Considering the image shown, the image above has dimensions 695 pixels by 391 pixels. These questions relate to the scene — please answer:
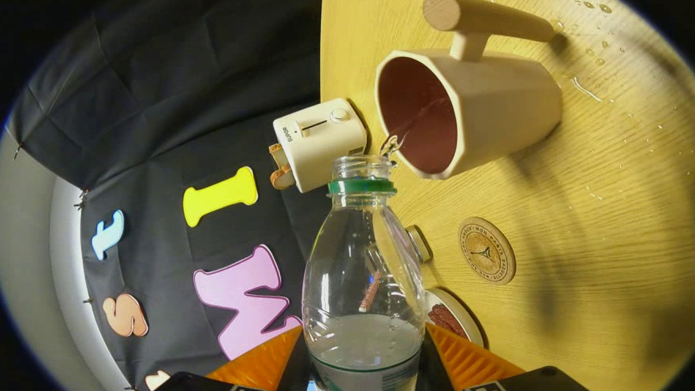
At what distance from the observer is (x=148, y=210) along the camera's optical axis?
79.4 centimetres

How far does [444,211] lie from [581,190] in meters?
0.202

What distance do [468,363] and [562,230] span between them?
140 millimetres

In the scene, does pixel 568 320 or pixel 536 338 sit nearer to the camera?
pixel 568 320

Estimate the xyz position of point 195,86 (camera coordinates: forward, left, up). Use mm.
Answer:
(750, 563, 476)

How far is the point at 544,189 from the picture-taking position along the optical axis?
0.152m

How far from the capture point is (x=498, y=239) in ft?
0.732

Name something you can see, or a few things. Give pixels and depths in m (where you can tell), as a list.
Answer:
- round coaster [487,250]: 0.249 m
- faceted beige cup [480,113]: 0.076 m
- clear ribbed plastic bottle [362,299]
- wood-grain table [629,243]

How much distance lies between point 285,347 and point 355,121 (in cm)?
42.3

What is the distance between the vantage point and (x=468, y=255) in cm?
28.9

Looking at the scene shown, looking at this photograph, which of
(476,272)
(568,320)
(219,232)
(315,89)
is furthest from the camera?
(315,89)

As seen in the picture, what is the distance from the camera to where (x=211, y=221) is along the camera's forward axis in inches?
29.45

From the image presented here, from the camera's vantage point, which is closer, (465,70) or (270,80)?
(465,70)

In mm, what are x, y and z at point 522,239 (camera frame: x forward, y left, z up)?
(190, -156, -41)

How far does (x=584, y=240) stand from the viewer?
0.406ft

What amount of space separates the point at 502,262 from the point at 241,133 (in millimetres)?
968

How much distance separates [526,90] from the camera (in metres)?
0.078

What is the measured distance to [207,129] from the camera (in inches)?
37.16
